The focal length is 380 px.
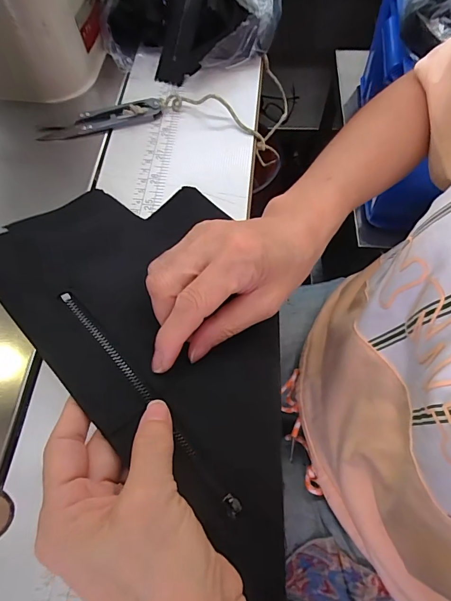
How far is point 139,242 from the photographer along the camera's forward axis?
271mm

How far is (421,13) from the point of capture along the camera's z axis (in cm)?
39.9

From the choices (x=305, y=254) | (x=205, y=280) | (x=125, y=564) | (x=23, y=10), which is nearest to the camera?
(x=125, y=564)

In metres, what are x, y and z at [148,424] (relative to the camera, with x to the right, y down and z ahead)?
(-0.039, 0.062, 0.189)

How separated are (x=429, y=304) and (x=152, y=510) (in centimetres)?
16.7

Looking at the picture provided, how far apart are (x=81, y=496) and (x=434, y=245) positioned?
210mm

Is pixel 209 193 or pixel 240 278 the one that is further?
pixel 209 193

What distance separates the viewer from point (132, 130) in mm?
318

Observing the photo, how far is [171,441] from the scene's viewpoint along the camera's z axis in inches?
7.11

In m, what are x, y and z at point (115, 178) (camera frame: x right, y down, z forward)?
(-0.087, -0.096, 0.297)

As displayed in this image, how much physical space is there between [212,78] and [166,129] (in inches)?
2.88

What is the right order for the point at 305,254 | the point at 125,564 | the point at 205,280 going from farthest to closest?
the point at 305,254 → the point at 205,280 → the point at 125,564

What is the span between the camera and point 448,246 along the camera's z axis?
19.3cm

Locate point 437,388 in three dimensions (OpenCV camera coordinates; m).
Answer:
(0.103, 0.043, 0.184)

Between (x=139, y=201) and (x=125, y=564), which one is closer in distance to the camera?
(x=125, y=564)

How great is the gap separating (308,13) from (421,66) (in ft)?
3.893

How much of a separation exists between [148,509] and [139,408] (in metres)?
0.061

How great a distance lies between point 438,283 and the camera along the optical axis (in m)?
0.195

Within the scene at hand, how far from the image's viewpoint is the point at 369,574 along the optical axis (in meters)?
0.333

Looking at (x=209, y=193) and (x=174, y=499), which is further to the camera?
(x=209, y=193)

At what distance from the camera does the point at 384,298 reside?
0.238 m

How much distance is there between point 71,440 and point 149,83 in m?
0.310

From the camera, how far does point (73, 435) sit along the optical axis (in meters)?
0.183
